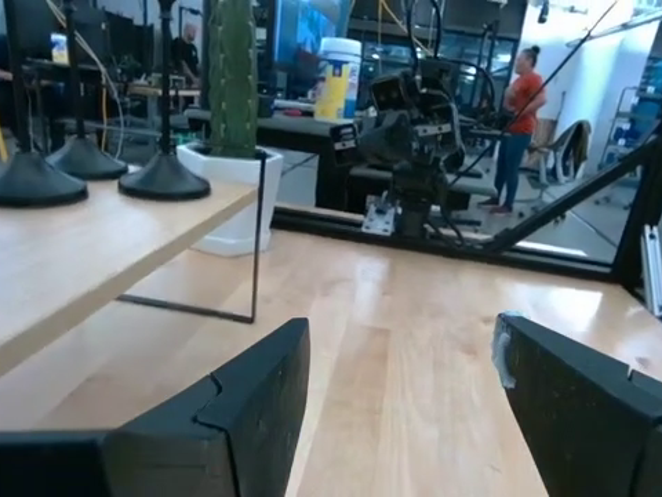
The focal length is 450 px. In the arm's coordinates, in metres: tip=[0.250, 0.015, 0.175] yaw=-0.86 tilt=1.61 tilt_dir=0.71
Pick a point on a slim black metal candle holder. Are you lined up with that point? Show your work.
Slim black metal candle holder: at (163, 181)
Spot straight below the gripper: below the image
Gap right in the image ≈ -0.156 m
Gap up in the image ≈ 0.236 m
Image right, in the arm's axes = (cos(yaw), sin(yaw)) = (cos(-0.86), sin(-0.86)) = (0.652, -0.758)
Image up, in the arm's axes = (-sin(yaw), cos(yaw)) = (0.758, 0.652)
Move = gap right · image right + gap up · image up = -0.156 · (0.652, -0.758) + 0.236 · (0.758, 0.652) = (0.077, 0.272) m
Goal = tip + move = (0.250, 0.015) + (0.077, 0.272) = (0.327, 0.287) m
Distance to move = √(0.077² + 0.272²) = 0.283 m
Lined up (within 0.02 m)? 0.283 ≥ 0.02, so no
